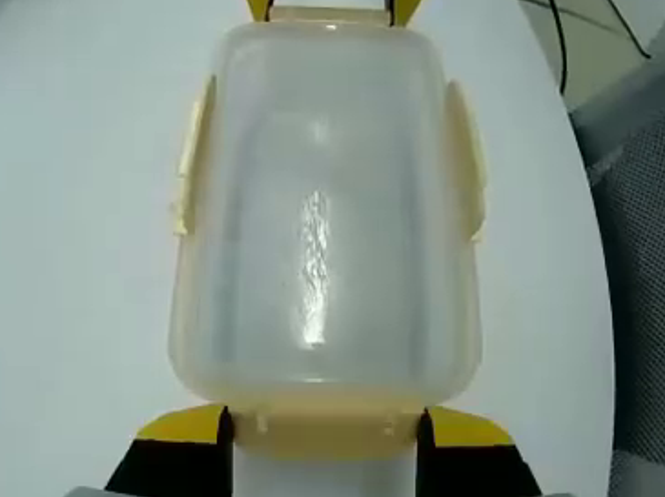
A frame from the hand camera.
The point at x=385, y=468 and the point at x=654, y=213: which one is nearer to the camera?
Pretty sure it's the point at x=385, y=468.
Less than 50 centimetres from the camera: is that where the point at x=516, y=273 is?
yes
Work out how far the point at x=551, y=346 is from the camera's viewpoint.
Looks like 21 centimetres.
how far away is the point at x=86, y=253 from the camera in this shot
It's about 21 centimetres away.
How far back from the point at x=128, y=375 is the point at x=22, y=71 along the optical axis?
It's 7 centimetres farther away.
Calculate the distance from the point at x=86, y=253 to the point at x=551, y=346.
Somewhere around 29 centimetres.
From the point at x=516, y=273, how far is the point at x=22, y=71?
roughly 46 centimetres
